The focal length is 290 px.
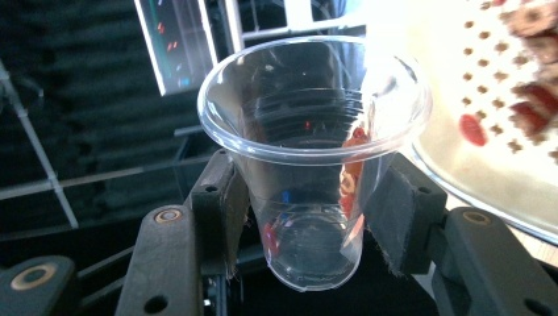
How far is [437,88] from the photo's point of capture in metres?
0.162

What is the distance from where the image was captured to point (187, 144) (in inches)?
64.07

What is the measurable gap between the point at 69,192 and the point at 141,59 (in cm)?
114.7

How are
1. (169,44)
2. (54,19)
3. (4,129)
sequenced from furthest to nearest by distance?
1. (4,129)
2. (54,19)
3. (169,44)

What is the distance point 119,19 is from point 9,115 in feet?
3.353

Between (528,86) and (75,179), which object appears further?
(75,179)

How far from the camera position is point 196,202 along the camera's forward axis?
75 mm

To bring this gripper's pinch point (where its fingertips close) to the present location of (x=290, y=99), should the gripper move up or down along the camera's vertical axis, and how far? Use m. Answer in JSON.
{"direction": "up", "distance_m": 0.032}

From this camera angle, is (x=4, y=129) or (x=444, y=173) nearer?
(x=444, y=173)

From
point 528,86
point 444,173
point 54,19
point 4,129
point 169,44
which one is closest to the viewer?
point 528,86

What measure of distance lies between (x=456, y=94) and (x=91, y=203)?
2.531 meters

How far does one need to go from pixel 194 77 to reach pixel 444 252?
5.772 ft

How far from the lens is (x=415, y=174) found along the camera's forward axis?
8.3cm

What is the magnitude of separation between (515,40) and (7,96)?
2.646m

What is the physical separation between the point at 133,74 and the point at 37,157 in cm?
95.2

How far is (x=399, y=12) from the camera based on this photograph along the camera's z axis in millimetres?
155

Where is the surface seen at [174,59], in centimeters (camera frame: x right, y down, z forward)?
(-60.5, -56.9, 164.2)

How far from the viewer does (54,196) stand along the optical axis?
83.74 inches

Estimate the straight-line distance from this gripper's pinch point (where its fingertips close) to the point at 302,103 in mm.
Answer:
32

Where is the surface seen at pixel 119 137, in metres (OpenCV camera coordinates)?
(-1.143, -0.149, 2.029)

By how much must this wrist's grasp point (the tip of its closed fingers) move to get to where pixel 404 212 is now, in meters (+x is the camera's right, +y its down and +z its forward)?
(0.026, 0.008, -0.033)

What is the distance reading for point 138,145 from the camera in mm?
2050

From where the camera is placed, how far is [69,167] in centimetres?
208.1

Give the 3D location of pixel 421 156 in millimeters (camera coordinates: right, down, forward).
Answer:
(80, -1, 159)

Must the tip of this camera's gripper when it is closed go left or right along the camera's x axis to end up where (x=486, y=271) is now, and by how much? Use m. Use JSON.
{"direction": "right", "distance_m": 0.030}

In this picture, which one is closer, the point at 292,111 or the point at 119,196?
the point at 292,111

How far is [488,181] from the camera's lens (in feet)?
0.452
